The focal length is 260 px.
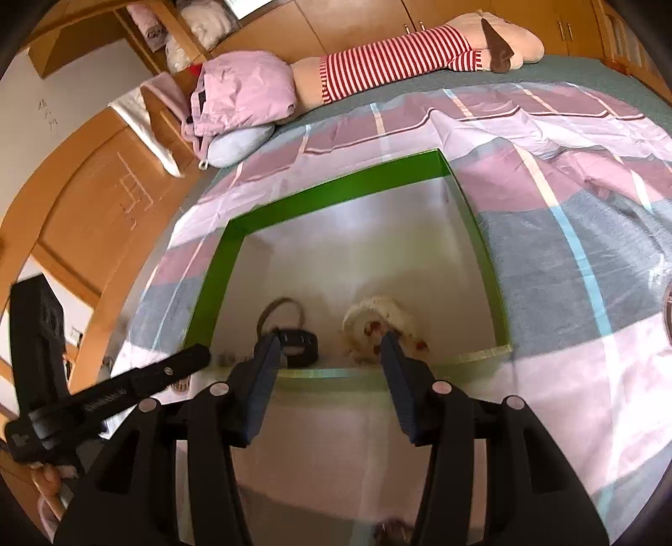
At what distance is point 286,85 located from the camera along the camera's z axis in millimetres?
636

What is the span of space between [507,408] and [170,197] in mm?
864

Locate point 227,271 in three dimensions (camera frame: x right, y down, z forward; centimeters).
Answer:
(-13.0, -0.4, 30.7)

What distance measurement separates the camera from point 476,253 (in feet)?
0.582

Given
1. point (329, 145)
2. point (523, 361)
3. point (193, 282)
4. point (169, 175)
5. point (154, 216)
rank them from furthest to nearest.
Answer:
point (169, 175) > point (154, 216) > point (329, 145) > point (193, 282) > point (523, 361)

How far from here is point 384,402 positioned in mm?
187

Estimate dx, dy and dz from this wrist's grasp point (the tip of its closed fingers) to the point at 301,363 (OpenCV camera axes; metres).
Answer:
(-0.027, 0.039, 0.081)

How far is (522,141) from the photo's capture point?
278mm

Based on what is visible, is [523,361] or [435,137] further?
[435,137]

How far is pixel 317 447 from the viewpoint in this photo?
185 mm

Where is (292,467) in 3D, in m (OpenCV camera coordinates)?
(-0.035, 0.170, 0.180)

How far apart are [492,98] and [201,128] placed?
728 millimetres

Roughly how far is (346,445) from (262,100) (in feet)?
2.636

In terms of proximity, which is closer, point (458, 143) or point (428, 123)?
point (458, 143)

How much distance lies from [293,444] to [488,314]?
7.99 inches

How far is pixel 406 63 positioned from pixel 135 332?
1.061 meters

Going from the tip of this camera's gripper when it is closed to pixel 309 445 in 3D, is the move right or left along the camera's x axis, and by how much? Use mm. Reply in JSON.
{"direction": "left", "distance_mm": 20}

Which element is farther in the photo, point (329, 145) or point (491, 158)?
point (329, 145)

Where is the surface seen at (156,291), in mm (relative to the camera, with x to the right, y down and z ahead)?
(-401, 39, 493)

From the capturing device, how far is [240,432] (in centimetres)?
6.2

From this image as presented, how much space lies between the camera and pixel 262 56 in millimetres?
656

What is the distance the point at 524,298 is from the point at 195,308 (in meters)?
0.321

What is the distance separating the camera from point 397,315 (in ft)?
0.605

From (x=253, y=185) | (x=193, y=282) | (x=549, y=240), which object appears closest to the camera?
(x=549, y=240)

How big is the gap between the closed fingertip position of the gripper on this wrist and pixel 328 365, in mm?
110

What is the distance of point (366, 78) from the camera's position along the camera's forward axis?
0.657 meters

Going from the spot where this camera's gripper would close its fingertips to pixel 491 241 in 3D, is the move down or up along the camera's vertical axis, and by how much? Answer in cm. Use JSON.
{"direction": "up", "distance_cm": 6.9}
